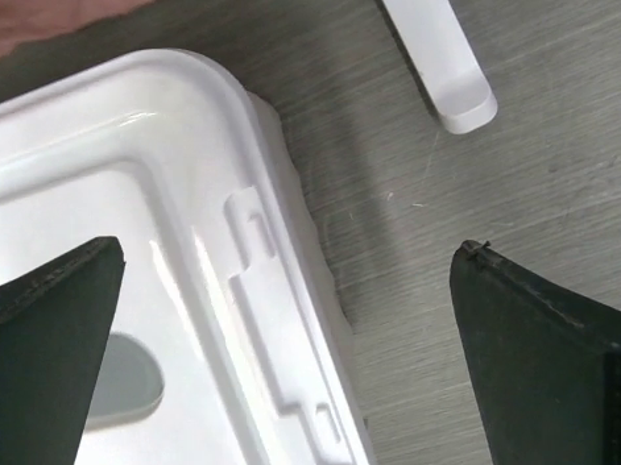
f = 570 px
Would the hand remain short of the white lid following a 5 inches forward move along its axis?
no
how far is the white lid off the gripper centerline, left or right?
left: 2.0 inches
